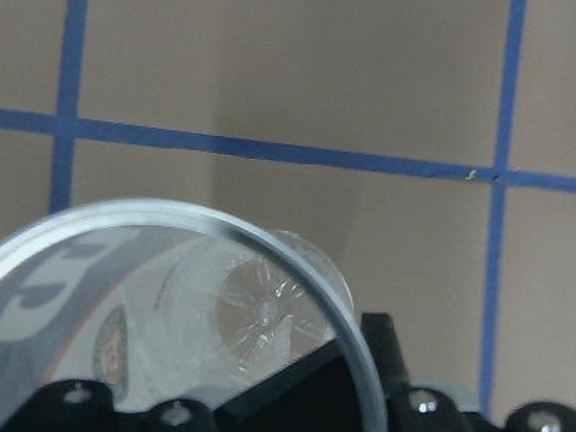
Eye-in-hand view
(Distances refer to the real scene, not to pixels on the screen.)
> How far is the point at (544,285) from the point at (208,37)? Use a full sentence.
A string stretched from the point at (544,285) to the point at (208,37) would measure 271 mm.
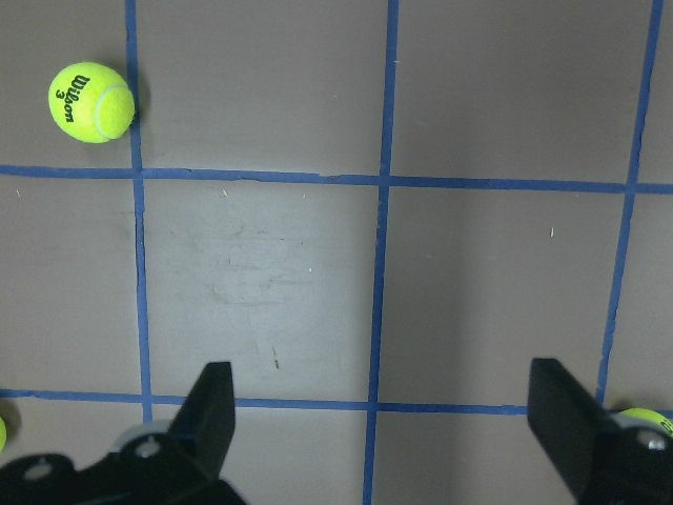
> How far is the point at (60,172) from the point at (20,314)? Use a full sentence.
A string stretched from the point at (60,172) to the point at (20,314) would measure 154 mm.
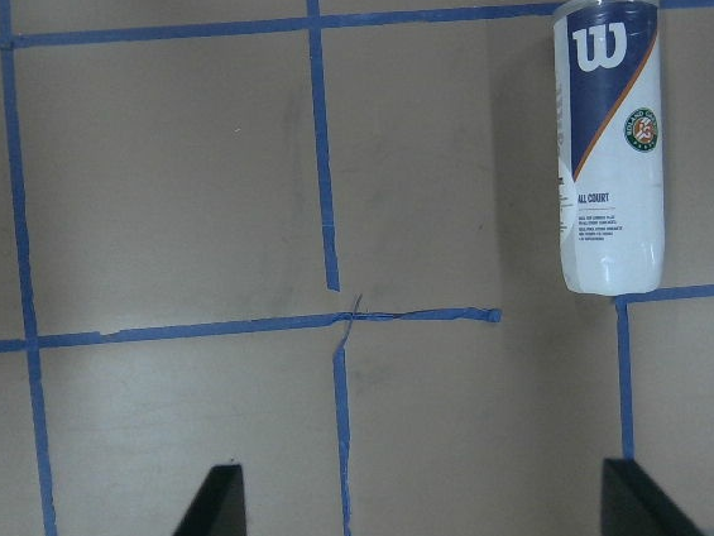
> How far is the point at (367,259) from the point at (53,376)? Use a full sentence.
A string stretched from the point at (367,259) to the point at (53,376) would measure 271 mm.
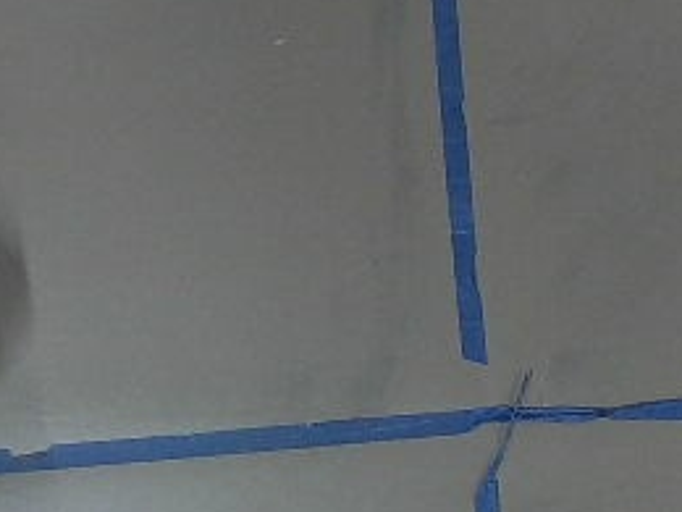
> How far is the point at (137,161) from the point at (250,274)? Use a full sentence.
A string stretched from the point at (137,161) to the point at (250,274) would measure 63 mm.
